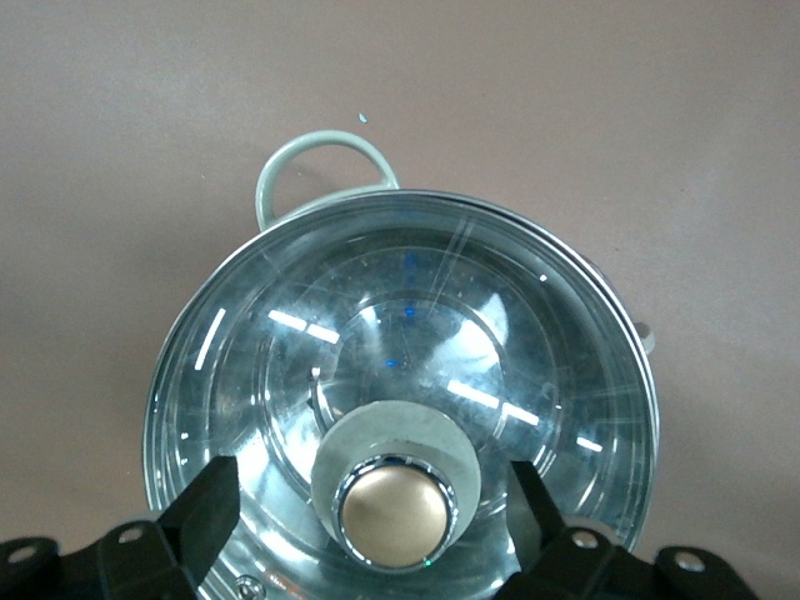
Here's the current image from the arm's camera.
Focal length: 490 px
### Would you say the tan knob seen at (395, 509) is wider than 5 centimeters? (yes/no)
no

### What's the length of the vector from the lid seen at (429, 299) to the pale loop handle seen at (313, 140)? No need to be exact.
13 centimeters

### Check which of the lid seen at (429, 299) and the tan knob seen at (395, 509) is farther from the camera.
the lid

